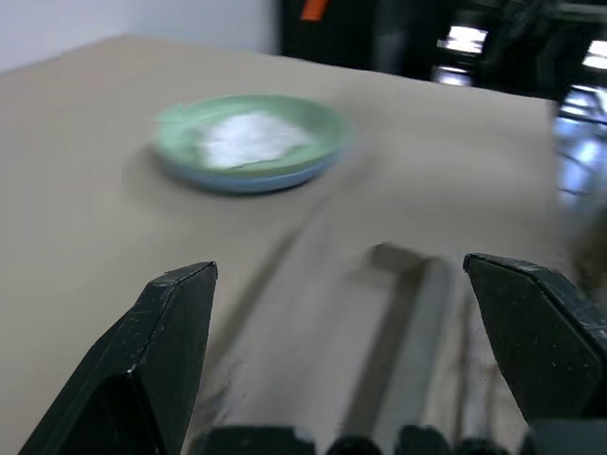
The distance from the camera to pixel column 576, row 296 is 0.071 m.
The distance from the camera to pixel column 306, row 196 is 0.325 m.
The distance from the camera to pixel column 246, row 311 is 0.232 m.
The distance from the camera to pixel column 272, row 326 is 0.219 m.
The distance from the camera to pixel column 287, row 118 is 0.425 m.
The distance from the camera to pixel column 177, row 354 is 0.073 m.
